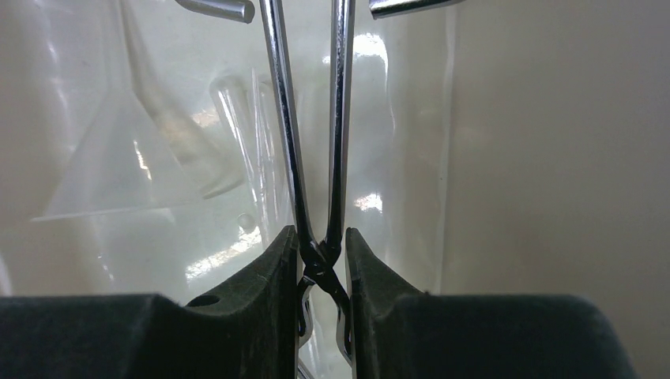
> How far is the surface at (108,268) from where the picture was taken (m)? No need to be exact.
0.18 m
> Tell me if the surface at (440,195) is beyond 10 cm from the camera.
yes
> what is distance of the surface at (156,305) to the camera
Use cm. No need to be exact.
4 cm
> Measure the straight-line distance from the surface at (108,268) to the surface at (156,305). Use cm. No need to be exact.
18 cm
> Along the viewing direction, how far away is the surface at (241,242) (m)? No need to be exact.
0.18 m
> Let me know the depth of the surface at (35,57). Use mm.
145 mm
